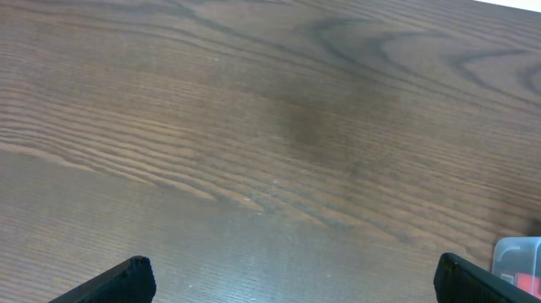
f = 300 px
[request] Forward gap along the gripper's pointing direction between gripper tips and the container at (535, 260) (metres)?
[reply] 0.154 metres along the approach axis.
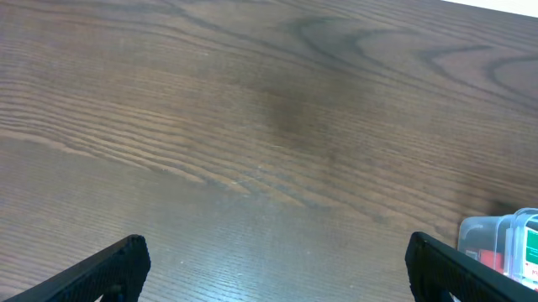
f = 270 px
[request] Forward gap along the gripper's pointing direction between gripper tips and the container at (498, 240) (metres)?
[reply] 0.153 metres along the approach axis.
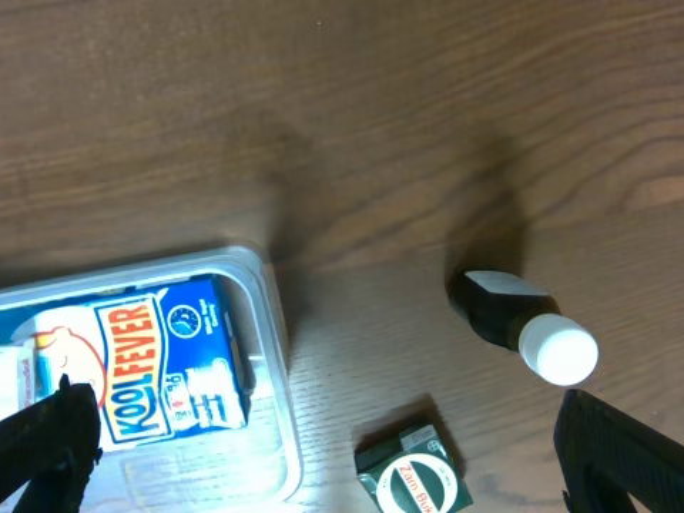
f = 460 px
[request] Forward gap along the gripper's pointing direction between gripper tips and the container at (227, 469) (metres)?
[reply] 0.174 metres along the approach axis.
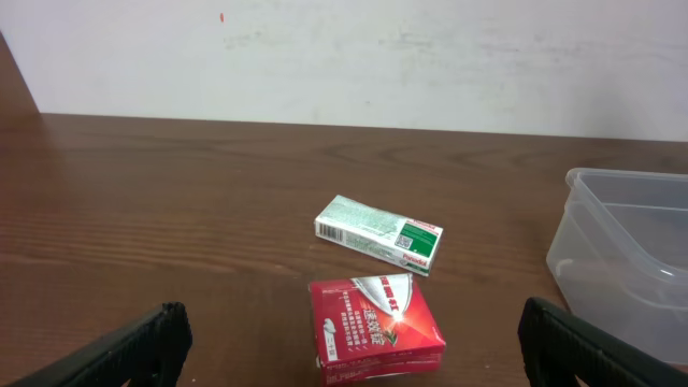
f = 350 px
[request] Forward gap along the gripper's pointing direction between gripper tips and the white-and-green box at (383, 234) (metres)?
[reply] 0.210 metres along the approach axis.
